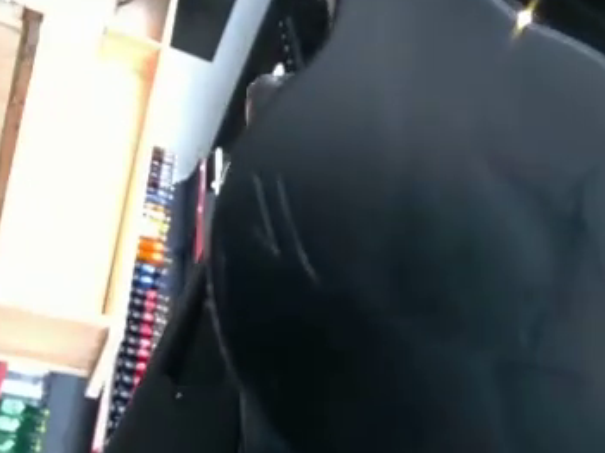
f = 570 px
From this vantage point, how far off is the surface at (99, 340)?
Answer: Roughly 81.4 cm from the viewpoint.
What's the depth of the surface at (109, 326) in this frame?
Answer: 79.6 cm.
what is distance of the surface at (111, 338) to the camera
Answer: I'd say 78.7 cm.
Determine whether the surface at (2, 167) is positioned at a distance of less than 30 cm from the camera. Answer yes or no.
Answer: no
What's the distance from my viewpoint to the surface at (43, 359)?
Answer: Depth: 81.9 cm.
